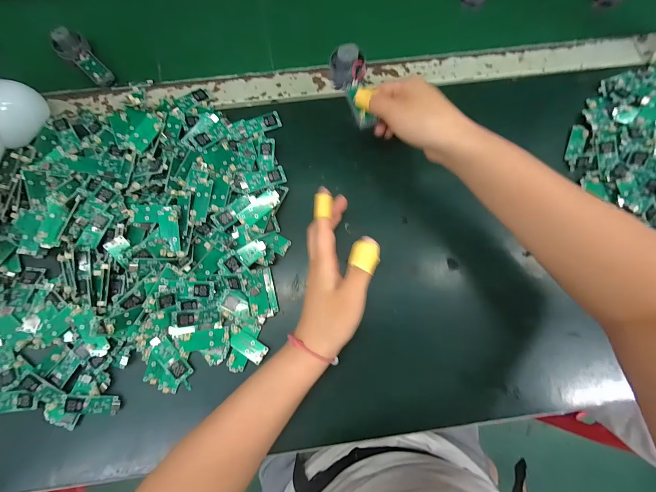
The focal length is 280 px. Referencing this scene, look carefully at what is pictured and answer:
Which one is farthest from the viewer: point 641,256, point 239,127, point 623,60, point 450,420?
point 623,60

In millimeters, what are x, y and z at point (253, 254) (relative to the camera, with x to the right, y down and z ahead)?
(-79, 9, 301)

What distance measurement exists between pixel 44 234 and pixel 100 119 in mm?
151

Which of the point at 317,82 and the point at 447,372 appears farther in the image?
the point at 317,82

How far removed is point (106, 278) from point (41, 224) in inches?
3.70

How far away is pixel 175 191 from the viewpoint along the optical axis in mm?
304

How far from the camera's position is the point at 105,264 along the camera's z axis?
0.944 ft

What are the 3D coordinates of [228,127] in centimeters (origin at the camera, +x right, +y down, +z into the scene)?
(-12.0, -14.3, 34.1)

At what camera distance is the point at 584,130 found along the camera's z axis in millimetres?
355

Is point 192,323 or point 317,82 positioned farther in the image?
point 317,82

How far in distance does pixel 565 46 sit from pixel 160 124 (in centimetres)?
54.5

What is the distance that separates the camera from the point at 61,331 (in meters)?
0.291

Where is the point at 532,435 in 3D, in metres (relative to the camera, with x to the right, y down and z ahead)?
(0.674, 0.622, 0.932)

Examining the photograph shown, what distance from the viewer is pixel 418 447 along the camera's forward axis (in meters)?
0.369

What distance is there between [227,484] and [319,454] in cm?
17.7

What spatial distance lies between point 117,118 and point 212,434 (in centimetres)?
35.3

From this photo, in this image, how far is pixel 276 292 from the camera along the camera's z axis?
313 mm

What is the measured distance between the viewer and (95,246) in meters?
0.305

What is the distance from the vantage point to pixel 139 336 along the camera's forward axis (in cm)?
28.8

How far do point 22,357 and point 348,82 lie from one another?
0.443 meters

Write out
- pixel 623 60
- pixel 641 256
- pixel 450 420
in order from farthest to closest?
1. pixel 623 60
2. pixel 450 420
3. pixel 641 256

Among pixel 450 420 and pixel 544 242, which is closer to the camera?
pixel 544 242

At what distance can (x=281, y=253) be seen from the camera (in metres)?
0.320
